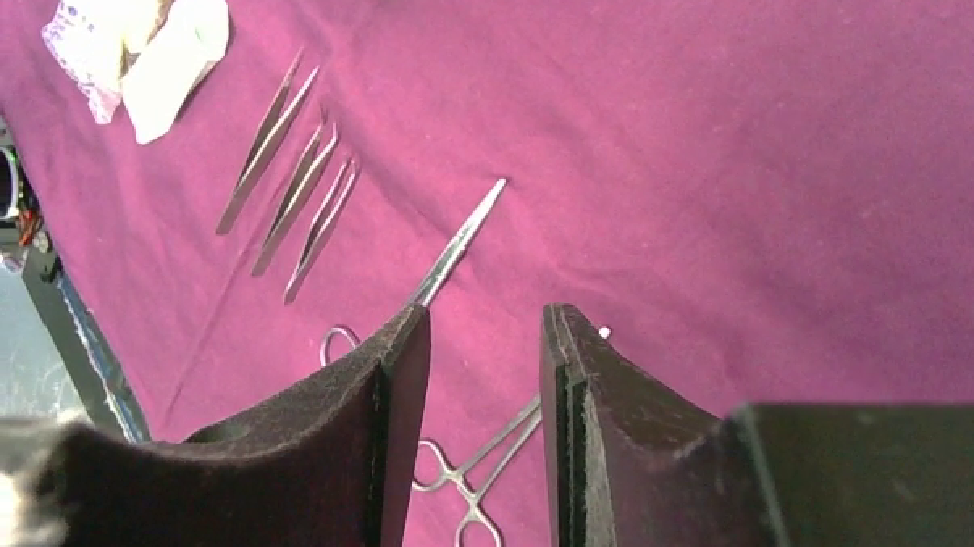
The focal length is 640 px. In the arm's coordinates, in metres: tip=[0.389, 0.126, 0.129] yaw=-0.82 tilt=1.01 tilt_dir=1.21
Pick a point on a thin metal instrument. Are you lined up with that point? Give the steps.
Thin metal instrument: pixel (331, 205)
Where the gripper would land if lowered vertically: (656, 284)
Offset right in the picture ≈ -0.182 m
Offset up in the picture ≈ 0.033 m
Picture right, in the arm's axes = (cos(yaw), sin(yaw)) = (cos(-0.82), sin(-0.82)) = (0.682, -0.731)
Picture up, in the arm's axes = (-sin(yaw), cos(yaw)) = (0.731, 0.682)
Move = offset right · picture right + offset up · picture up = -0.182 · (0.682, -0.731) + 0.033 · (0.731, 0.682) = (-0.100, 0.156) m
Target = tip + move = (0.389, 0.126) + (-0.100, 0.156) = (0.289, 0.282) m
Distance to move = √((-0.100)² + 0.156²) = 0.185 m
Lined up (within 0.02 m)? 0.185 ≥ 0.02, so no
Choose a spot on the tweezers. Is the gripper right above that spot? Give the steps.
Tweezers: pixel (275, 128)
Where the gripper would land if lowered vertically: (656, 284)
Offset right in the picture ≈ -0.221 m
Offset up in the picture ≈ 0.077 m
Picture right, in the arm's axes = (cos(yaw), sin(yaw)) = (cos(-0.82), sin(-0.82)) = (0.682, -0.731)
Picture up, in the arm's axes = (-sin(yaw), cos(yaw)) = (0.731, 0.682)
Move = offset right · picture right + offset up · picture up = -0.221 · (0.682, -0.731) + 0.077 · (0.731, 0.682) = (-0.094, 0.214) m
Target = tip + move = (0.389, 0.126) + (-0.094, 0.214) = (0.295, 0.340) m
Distance to move = √((-0.094)² + 0.214²) = 0.234 m
Lined up (within 0.02 m)? 0.234 ≥ 0.02, so no
